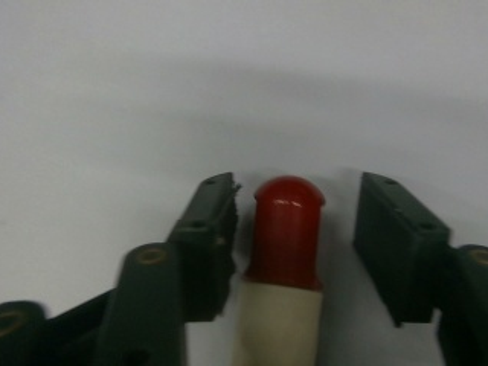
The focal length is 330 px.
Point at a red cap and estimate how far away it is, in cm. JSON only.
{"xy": [288, 199], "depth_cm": 9.0}
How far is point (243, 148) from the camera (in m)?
0.120
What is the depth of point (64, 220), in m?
0.115
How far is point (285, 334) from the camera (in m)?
0.084
